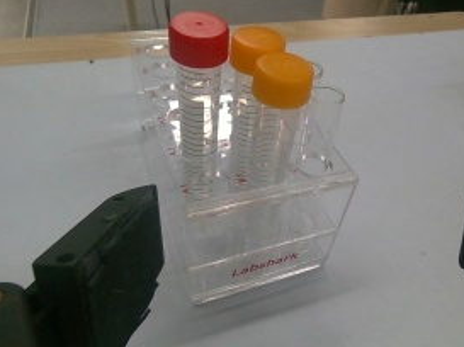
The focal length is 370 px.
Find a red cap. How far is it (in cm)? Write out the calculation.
Pixel: (198, 28)
Edges: (170, 39), (228, 39)
Size in pixels = 228 - 170 = 58 px
Real size ≈ 1.9 cm
Depth = focal length × real size / size in pixels = 370 × 1.9 / 58 = 12.1 cm
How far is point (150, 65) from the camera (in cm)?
21.3
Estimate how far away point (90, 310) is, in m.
0.064
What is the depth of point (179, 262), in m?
0.207
